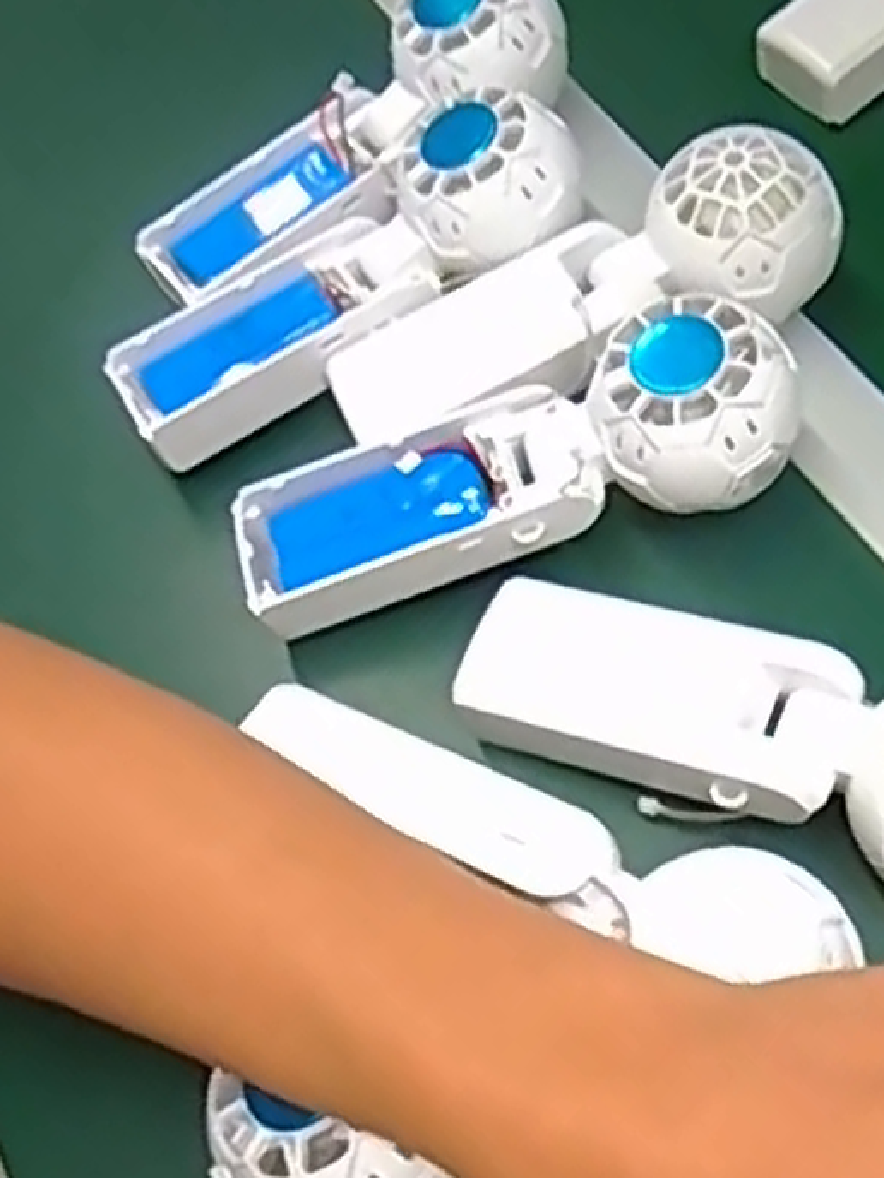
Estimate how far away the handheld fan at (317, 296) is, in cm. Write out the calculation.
Edge pixels: (130, 414), (565, 125)
Real size: about 17.8 cm
Apparent size = sqrt((565 - 130)^2 + (414 - 125)^2) = 522 px
Focal length: about 1340 px
Depth = focal length * real size / apparent size = 1340 * 17.8 / 522 = 45.7 cm
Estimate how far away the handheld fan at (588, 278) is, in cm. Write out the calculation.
Edge pixels: (359, 445), (823, 165)
Real size: about 18.1 cm
Apparent size = sqrt((823 - 359)^2 + (445 - 165)^2) = 542 px
Depth = focal length * real size / apparent size = 1340 * 18.1 / 542 = 44.7 cm
